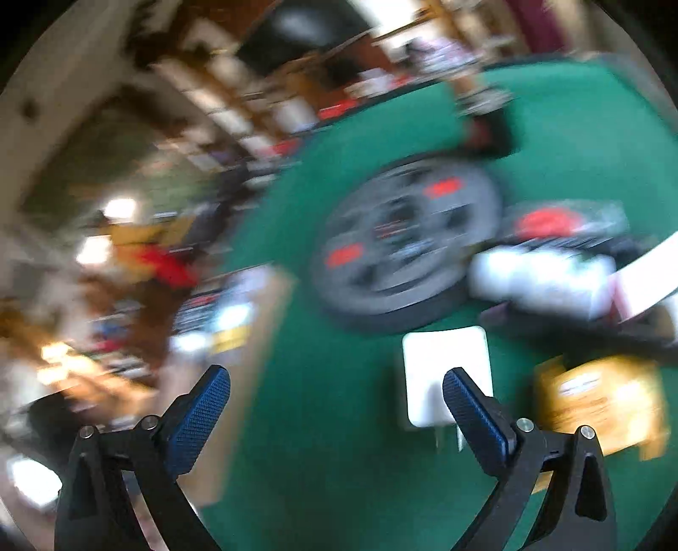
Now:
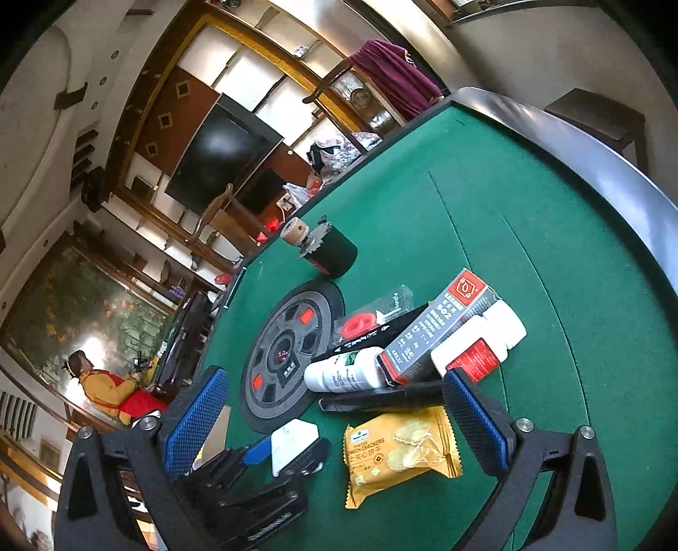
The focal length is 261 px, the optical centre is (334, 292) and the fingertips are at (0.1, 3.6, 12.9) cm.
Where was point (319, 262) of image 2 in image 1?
[486, 128]
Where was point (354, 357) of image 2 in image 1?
[583, 266]
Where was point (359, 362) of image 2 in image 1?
[588, 275]
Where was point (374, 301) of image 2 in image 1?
[566, 202]
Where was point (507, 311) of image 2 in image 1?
out of view
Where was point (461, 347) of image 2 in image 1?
out of view
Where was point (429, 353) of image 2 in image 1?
[667, 299]
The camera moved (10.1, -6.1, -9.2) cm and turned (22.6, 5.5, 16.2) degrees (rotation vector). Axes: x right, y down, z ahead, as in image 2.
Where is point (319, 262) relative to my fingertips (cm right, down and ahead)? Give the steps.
Match in image 1: (486, 128)
Lens distortion: too large to triangulate
Depth ~ 32.8 cm
Right of the camera ~ -2.0 cm
Down from the camera ~ -3.9 cm
From the fingertips = (right, down, depth) - fingertips = (-2.0, -3.9, 32.8) - (0.1, 3.6, 12.9) = (-2.1, -7.5, 19.9) cm
Is that point where the fingertips would close? no
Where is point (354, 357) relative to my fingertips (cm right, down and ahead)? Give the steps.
Match in image 1: (583, 266)
Lens distortion: too large to triangulate
Depth ~ 19.3 cm
Right of the camera = (x - centre x) * depth / focal length = (354 - 334) * 19.3 / 261 = 1.5 cm
Down from the camera = (y - centre y) * depth / focal length = (357 - 292) * 19.3 / 261 = 4.8 cm
From the fingertips = (right, down, depth) - fingertips = (1.5, 4.8, 19.3) - (0.1, 3.6, 12.9) = (1.4, 1.2, 6.4) cm
Is that point where the fingertips would close? no
